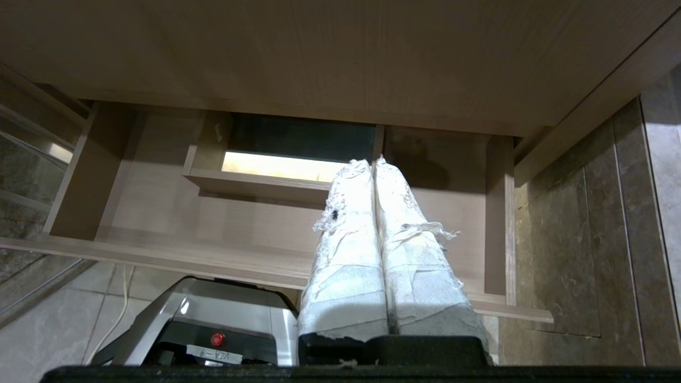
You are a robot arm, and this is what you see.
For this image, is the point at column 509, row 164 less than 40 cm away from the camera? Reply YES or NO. NO.
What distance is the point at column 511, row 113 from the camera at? Maybe 57.9 cm.
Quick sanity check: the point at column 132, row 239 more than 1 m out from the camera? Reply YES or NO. NO.
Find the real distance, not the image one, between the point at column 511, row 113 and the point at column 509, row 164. Looks like 15.6 cm.
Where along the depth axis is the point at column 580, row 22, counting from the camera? The camera is 38.9 cm from the point at column 580, row 22.
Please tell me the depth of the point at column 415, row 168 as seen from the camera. Roughly 82.8 cm from the viewpoint.
